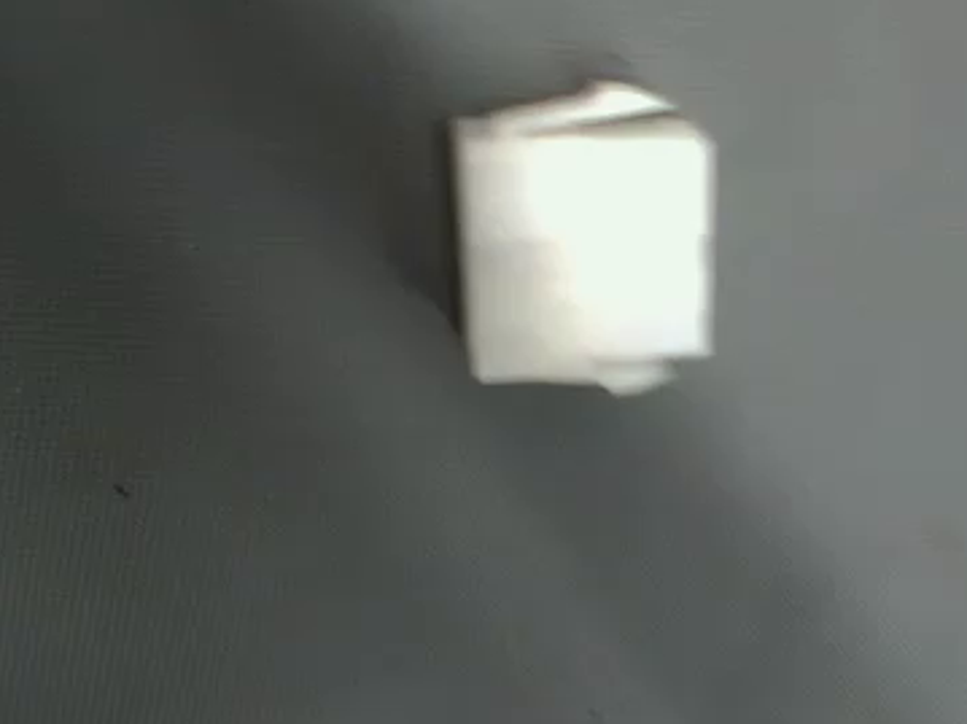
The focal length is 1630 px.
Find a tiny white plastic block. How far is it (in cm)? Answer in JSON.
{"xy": [583, 187], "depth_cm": 15.9}
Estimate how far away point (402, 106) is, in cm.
16.5
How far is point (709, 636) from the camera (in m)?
0.19
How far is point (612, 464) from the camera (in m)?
0.18
